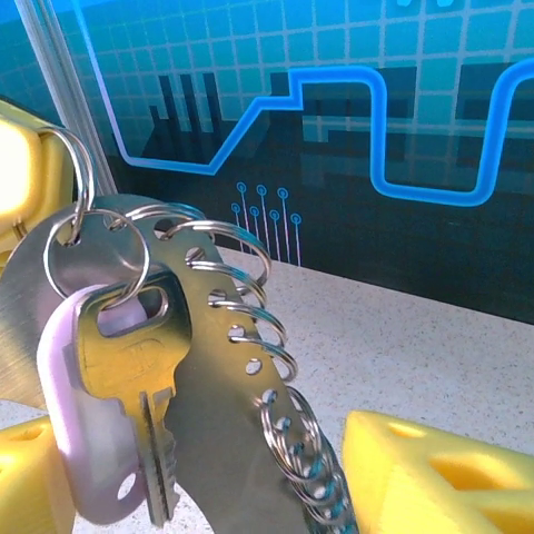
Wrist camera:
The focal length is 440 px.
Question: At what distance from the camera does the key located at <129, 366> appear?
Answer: The key located at <129, 366> sits about 0.078 metres away.

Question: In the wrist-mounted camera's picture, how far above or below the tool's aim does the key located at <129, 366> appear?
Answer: I'd say 0.022 metres up.

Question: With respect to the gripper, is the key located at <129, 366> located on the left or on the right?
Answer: Confirmed: left.

